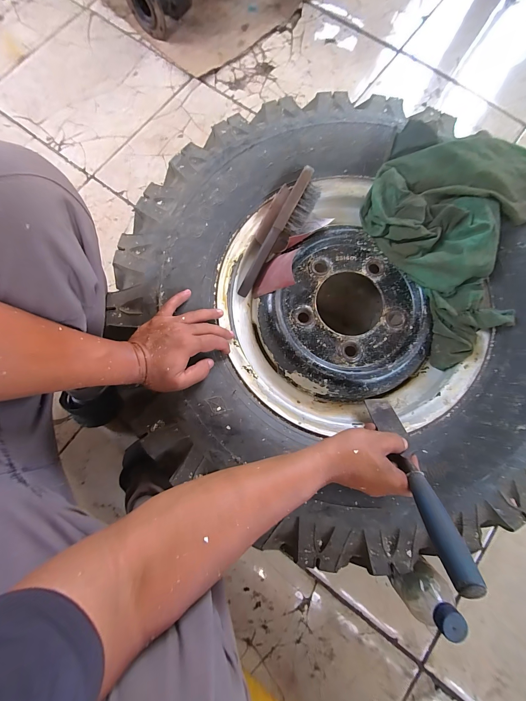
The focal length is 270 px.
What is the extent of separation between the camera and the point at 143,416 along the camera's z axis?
0.39 meters

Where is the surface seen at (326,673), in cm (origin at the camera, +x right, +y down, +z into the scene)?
(11.7, 59.6, 50.2)

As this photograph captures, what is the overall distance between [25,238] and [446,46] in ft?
4.72

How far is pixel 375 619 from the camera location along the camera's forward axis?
52.4 centimetres

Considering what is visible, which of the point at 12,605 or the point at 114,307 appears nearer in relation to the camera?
the point at 12,605

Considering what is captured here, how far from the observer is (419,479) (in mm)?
301

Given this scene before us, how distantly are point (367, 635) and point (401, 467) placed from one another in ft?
1.48

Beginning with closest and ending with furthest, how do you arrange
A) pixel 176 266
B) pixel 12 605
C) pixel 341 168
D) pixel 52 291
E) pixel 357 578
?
1. pixel 12 605
2. pixel 52 291
3. pixel 176 266
4. pixel 341 168
5. pixel 357 578

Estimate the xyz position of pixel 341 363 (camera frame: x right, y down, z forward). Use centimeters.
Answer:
(13.1, 2.1, 45.3)

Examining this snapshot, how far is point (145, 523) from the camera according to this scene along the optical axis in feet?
0.76

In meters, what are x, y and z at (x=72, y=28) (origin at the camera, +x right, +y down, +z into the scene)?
(-0.548, -0.924, 0.782)

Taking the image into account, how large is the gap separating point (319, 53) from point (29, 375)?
105.0 centimetres

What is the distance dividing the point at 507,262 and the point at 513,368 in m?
0.17

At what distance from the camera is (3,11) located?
0.79m

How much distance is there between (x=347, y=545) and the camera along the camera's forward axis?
367 mm

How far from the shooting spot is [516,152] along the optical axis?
1.464 feet

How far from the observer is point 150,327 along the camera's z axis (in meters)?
0.38

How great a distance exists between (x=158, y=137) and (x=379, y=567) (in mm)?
1005

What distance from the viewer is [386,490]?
0.30m

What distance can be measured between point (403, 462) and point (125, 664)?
0.31 meters

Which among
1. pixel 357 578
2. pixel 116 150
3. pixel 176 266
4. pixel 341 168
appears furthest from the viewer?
pixel 116 150

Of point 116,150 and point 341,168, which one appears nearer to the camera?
point 341,168

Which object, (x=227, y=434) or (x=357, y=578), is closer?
(x=227, y=434)
